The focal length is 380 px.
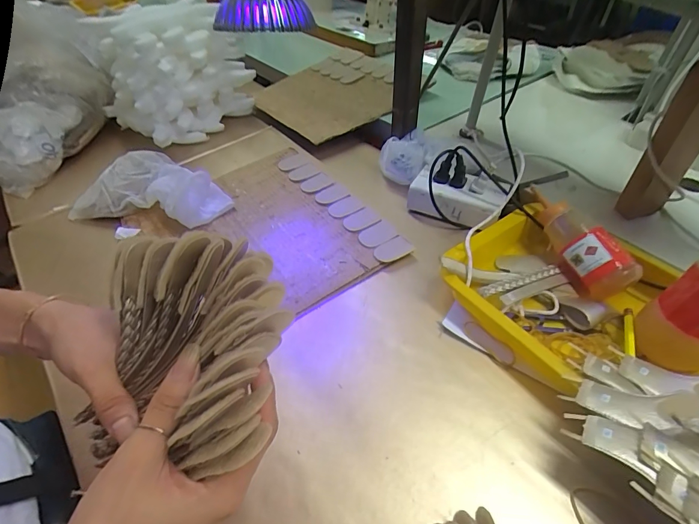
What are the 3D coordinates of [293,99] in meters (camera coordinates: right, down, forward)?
(-0.111, -0.319, 0.748)

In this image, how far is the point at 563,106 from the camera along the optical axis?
0.65 m

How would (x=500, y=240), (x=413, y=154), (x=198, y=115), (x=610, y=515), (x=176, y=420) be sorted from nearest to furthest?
1. (x=176, y=420)
2. (x=610, y=515)
3. (x=500, y=240)
4. (x=413, y=154)
5. (x=198, y=115)

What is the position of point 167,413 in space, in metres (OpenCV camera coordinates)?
(-0.099, 0.082, 0.208)

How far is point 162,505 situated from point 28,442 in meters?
0.32

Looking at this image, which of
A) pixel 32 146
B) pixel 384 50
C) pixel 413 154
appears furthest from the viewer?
pixel 384 50

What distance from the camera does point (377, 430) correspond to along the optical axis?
33.4 centimetres

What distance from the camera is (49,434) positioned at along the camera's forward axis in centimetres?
40.6

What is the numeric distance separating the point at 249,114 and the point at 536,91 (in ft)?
1.77

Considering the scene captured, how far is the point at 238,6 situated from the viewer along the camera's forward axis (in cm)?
31.6

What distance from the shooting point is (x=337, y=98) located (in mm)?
756

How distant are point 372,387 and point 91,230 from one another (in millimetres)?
453

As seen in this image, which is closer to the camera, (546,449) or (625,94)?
(546,449)

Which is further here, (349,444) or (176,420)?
(349,444)

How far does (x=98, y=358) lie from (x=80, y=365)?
1.0 cm

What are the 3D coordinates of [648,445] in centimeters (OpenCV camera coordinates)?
(19.8, 12.2, 25.4)

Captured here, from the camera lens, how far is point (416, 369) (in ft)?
1.21

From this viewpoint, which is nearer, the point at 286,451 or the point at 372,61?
the point at 286,451

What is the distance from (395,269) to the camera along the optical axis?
1.513 feet

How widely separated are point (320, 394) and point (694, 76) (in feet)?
1.45

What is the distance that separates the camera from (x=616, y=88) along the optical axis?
0.64 metres

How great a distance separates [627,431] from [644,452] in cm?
1.8

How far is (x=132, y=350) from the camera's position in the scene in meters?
0.26
